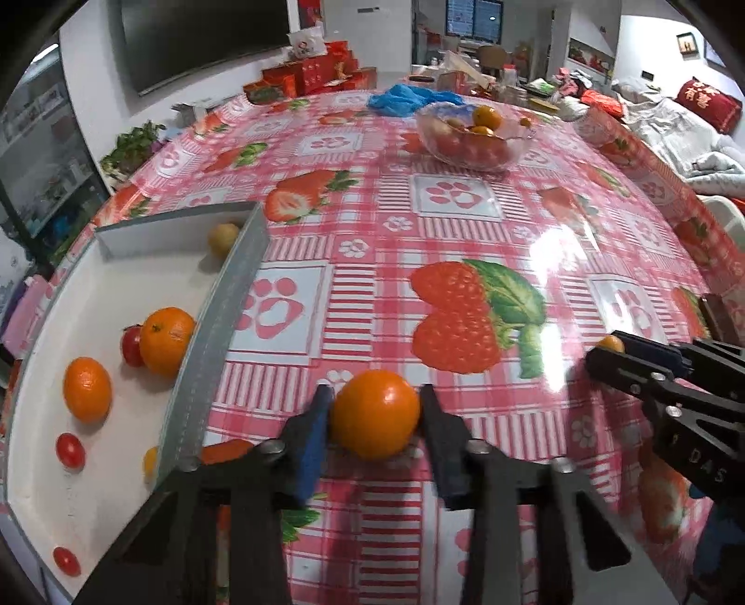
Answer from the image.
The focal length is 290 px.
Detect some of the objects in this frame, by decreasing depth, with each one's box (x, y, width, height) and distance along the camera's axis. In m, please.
1. blue cloth: [368, 84, 96, 33]; 0.347 m
2. clear glass bowl: [415, 102, 120, 70]; 0.223 m
3. red cherry tomato: [121, 325, 23, 42]; 0.119 m

